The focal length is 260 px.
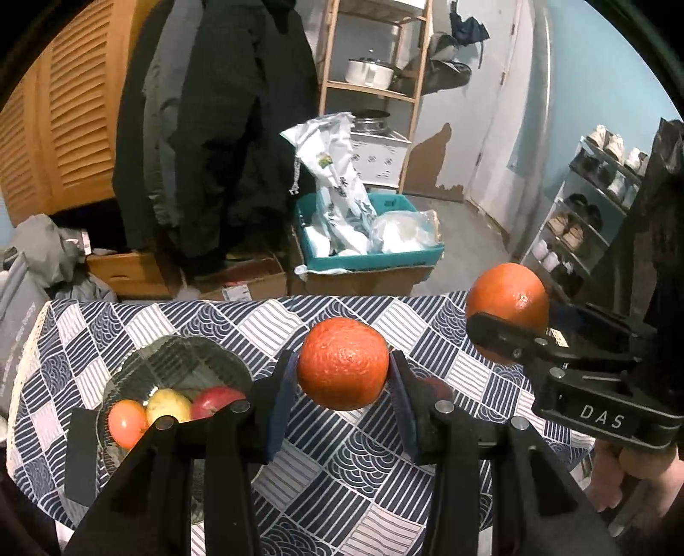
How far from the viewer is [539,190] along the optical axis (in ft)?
3.718

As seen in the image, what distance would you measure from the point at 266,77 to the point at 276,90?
1.56 inches

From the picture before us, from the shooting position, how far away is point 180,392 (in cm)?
29.2

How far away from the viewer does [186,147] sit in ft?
1.267

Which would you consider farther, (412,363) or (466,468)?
(412,363)

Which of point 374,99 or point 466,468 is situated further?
point 374,99

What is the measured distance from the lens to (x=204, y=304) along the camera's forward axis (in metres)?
0.378

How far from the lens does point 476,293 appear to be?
5.56 inches

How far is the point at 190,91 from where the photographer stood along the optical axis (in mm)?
333

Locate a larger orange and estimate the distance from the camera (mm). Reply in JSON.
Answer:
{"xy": [508, 300], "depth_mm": 124}

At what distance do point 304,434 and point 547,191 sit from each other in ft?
5.473

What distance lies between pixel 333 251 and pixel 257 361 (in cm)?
36.3

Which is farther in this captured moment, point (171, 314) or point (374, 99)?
point (374, 99)

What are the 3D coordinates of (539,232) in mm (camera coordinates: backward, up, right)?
(-1007, 280, 993)

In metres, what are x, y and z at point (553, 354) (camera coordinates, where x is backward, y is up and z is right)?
(-0.081, -0.028, 0.090)

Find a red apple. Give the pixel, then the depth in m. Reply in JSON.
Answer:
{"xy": [214, 402], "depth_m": 0.235}

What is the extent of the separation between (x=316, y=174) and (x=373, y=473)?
52.6cm

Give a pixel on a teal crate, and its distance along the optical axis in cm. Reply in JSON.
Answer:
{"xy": [372, 257], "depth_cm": 57.3}

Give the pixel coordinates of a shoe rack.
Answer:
(586,205)

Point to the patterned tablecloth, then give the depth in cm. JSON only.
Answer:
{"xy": [325, 483], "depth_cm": 22.9}

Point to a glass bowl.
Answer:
(180,355)

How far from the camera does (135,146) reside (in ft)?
1.227

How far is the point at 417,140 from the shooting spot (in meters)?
1.450
